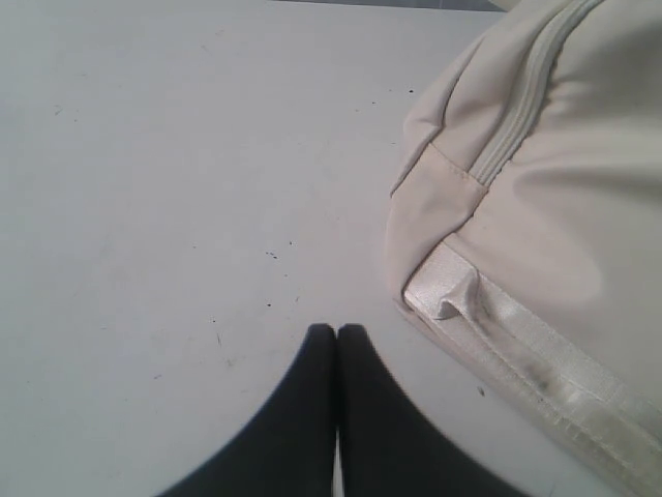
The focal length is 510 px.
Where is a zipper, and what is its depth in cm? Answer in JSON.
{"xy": [524, 103], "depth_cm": 24.0}
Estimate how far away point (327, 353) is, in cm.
10.0
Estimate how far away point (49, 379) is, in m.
0.25
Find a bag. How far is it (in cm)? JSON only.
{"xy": [524, 230], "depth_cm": 24.5}
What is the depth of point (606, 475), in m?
0.22
